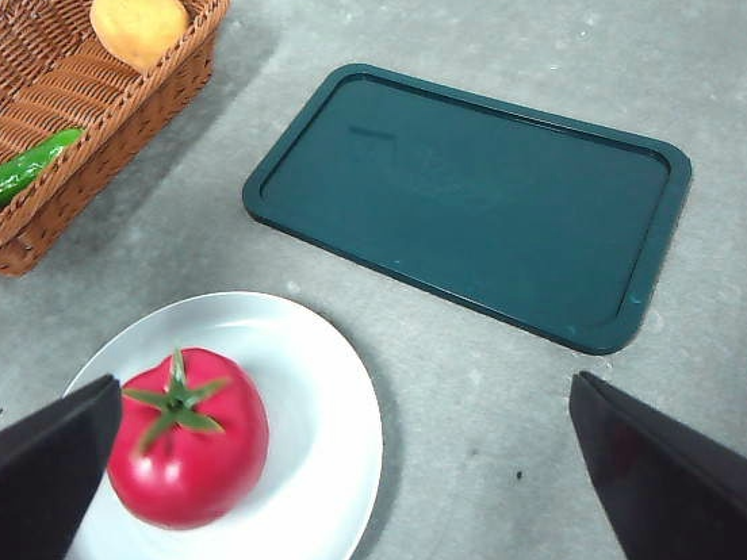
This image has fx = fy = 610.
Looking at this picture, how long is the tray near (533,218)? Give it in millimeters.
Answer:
266
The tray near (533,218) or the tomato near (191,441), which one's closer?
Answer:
tomato
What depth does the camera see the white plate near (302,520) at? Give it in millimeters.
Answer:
307
